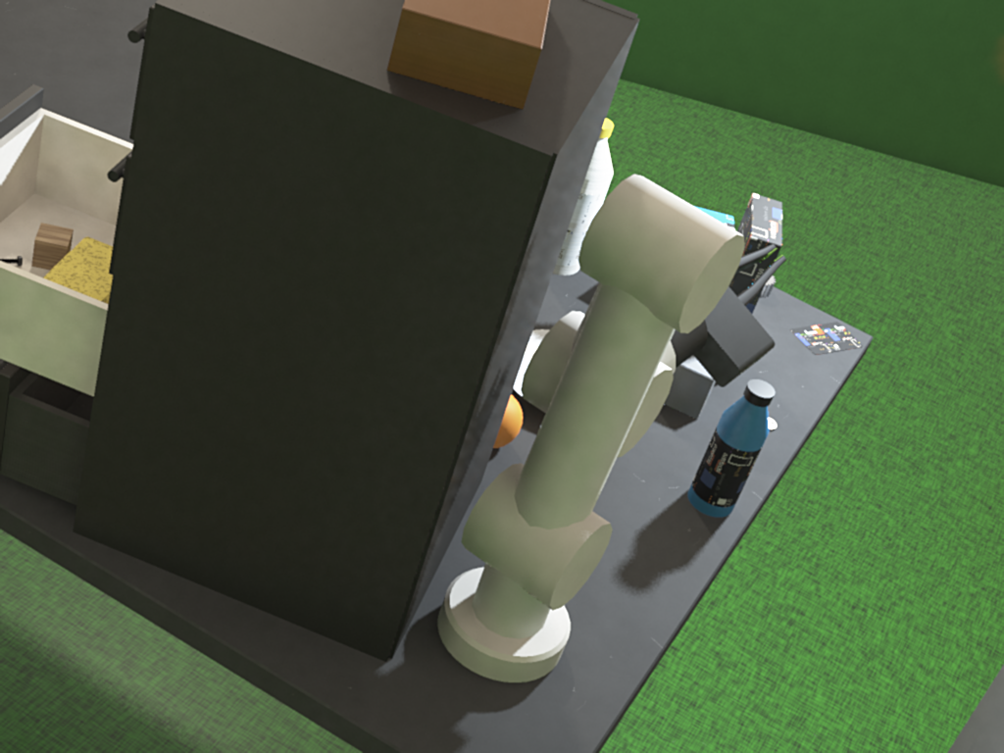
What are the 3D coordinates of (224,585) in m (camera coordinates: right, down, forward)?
(-0.253, 0.191, 1.538)

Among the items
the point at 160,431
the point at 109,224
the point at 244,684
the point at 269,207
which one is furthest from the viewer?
the point at 244,684

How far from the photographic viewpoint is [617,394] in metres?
1.403

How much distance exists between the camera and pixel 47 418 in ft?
4.983

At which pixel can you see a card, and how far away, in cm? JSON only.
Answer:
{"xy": [827, 338], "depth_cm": 217.6}

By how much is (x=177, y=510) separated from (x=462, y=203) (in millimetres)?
435

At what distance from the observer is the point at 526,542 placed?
4.836 ft

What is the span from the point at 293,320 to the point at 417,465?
160mm

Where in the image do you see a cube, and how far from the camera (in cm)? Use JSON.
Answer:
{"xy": [51, 245], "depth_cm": 159.5}

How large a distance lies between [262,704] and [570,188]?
1.463m

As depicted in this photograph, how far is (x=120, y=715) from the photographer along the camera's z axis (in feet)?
8.426

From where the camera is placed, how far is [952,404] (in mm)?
3896

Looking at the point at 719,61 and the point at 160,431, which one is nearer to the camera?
the point at 160,431

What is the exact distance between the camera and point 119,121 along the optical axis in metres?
2.140

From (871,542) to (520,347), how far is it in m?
1.999

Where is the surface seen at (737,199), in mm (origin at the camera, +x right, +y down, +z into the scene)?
(616, -463, 4410)

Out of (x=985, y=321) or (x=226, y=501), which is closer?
(x=226, y=501)

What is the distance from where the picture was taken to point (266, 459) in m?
1.444

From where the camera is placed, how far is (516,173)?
1233mm
